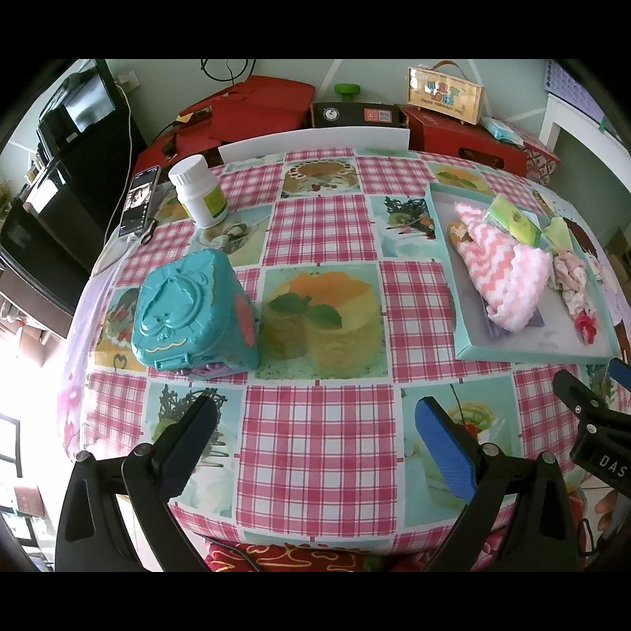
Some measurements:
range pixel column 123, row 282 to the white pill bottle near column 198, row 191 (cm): 17.8
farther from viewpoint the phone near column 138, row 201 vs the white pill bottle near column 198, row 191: phone
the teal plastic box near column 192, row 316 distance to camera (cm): 13.2
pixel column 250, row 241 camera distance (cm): 27.5
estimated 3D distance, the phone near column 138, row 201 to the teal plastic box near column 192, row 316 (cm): 41.5
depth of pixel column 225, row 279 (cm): 15.0
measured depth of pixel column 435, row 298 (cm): 21.2
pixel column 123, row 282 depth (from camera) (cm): 27.6
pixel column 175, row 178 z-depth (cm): 21.6
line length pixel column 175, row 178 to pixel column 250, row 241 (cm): 13.2
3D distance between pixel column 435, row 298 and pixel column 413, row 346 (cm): 5.7
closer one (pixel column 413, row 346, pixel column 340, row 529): pixel column 340, row 529
